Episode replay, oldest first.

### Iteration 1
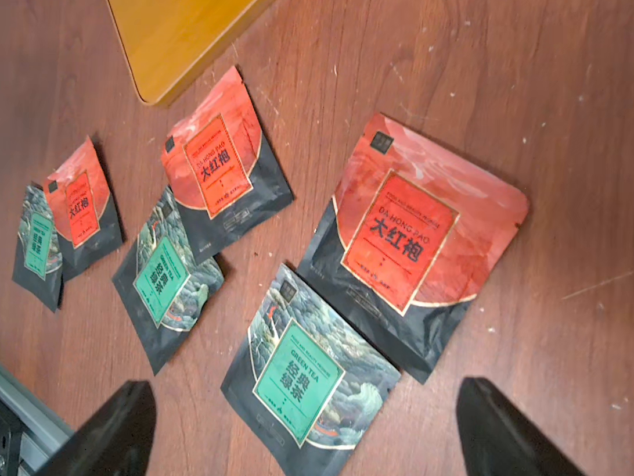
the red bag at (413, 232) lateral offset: right by 1.9 inches

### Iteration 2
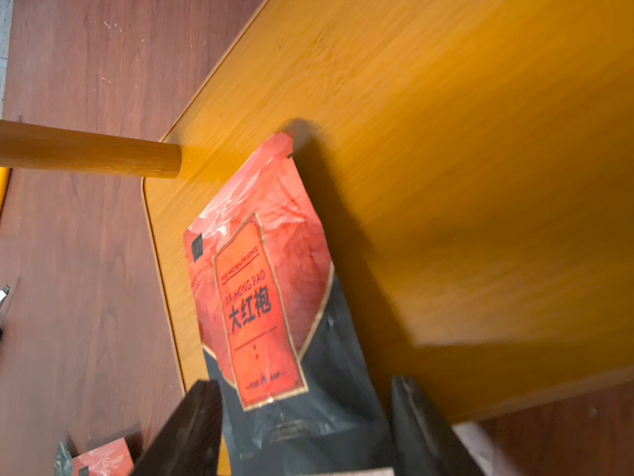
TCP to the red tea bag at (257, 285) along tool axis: 1.4 inches
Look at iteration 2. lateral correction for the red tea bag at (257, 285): left by 0.7 inches

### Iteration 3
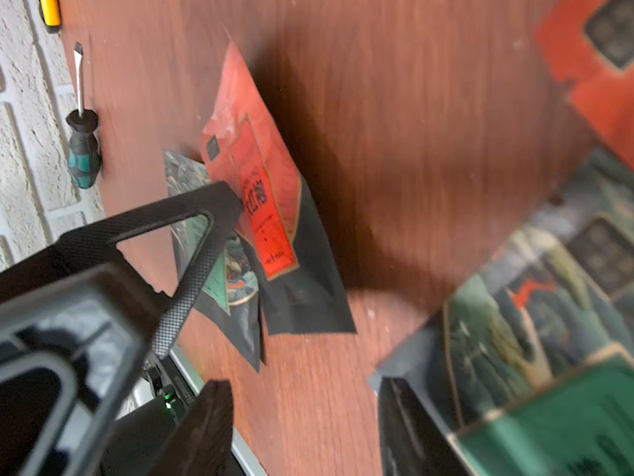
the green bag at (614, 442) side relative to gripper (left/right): right

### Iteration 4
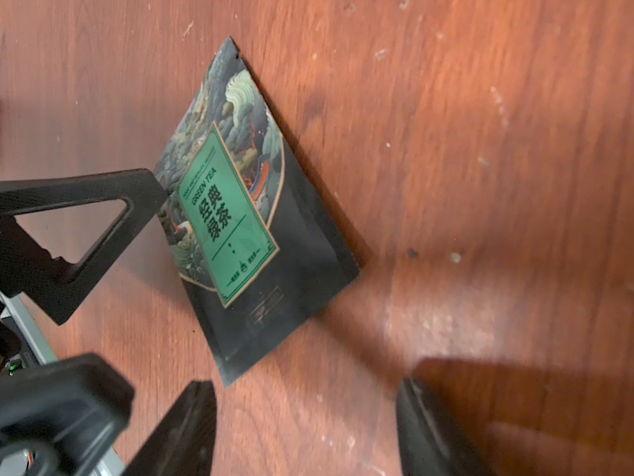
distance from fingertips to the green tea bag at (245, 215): 2.3 inches
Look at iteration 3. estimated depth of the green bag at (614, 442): 2.6 inches
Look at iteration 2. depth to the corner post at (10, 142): 5.2 inches
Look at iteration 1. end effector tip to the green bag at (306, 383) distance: 4.9 inches
